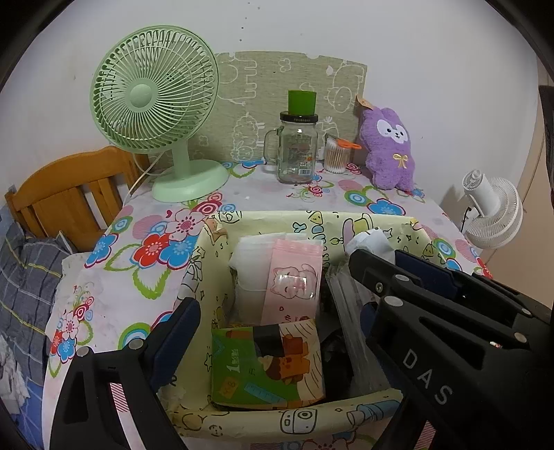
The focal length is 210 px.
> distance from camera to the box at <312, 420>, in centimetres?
6.6 centimetres.
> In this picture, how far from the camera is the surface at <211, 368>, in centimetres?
11.6 centimetres.
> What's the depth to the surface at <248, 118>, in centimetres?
44.1 centimetres.
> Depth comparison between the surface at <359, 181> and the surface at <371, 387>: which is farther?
The surface at <359, 181>.
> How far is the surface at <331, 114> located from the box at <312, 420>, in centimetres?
55.7 centimetres.
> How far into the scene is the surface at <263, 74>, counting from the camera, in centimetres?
37.1 centimetres.
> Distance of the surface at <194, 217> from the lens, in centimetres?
32.7 centimetres.
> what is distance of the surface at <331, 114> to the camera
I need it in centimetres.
44.7 centimetres.
